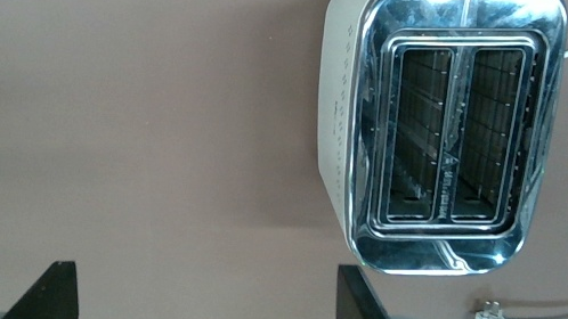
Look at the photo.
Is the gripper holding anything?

No, the two gripper fingers are apart with nothing held between them.

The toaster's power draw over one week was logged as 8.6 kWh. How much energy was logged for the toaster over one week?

The toaster's logged energy use over one week was 8.6 kWh.

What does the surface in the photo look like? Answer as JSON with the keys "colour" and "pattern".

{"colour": "greyish beige", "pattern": "plain"}

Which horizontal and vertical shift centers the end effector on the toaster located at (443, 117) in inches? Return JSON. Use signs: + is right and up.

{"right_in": 6.5, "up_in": 1.4}

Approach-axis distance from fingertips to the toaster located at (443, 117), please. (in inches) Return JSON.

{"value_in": 6.8}

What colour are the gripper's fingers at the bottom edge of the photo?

The gripper's fingers are black.

